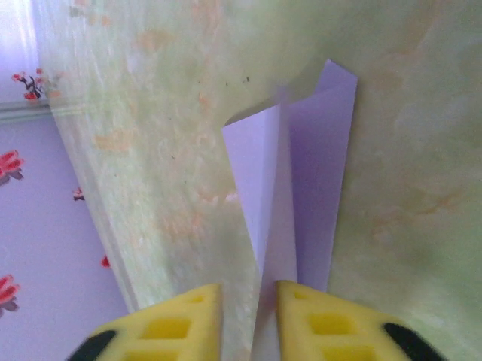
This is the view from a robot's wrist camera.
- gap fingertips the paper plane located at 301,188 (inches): 2
